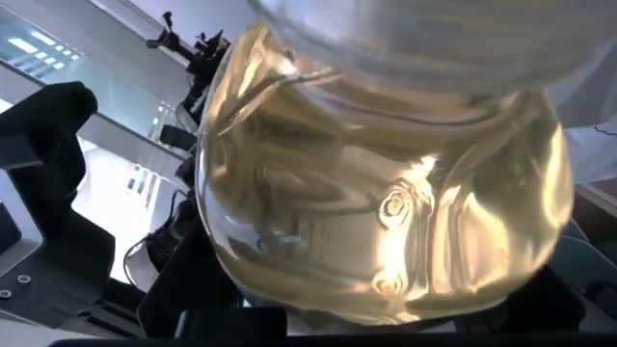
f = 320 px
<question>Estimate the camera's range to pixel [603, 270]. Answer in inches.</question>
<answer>35.3 inches</answer>
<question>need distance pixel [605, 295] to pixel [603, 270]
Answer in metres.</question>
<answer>0.073 metres</answer>
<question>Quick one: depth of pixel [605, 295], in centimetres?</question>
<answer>86.6 centimetres</answer>
